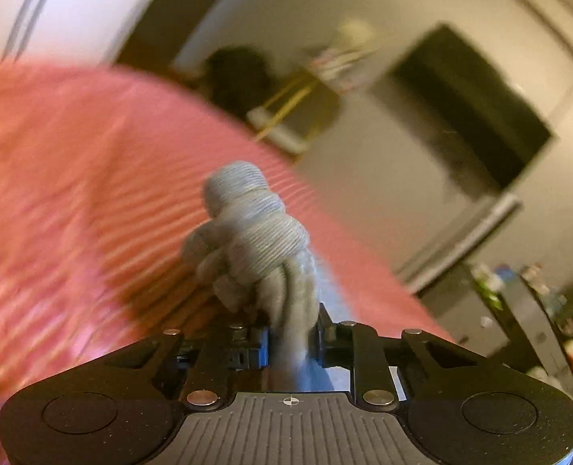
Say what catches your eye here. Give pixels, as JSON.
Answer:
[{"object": "pants", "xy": [249, 231]}]

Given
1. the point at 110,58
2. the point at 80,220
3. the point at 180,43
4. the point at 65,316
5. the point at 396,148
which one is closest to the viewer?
the point at 65,316

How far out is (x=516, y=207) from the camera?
1.17 m

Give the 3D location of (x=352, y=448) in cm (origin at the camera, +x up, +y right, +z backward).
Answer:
(-4.1, 1.2, -4.6)

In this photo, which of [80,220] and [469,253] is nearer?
[80,220]

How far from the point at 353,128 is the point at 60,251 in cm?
173.1

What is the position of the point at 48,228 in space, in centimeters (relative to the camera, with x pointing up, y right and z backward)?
(0.4, -17.6, -17.1)

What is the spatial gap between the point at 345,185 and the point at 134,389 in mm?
1796

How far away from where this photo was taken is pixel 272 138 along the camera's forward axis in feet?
5.12

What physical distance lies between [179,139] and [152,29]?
2558 millimetres

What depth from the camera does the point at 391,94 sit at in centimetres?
153.7

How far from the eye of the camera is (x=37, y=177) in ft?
0.62

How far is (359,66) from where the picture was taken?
1560mm

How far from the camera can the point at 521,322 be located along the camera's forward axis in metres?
1.12

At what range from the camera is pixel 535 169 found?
48.43 inches

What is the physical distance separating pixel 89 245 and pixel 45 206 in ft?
0.18

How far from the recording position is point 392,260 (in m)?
1.77

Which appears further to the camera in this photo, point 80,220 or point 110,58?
point 110,58
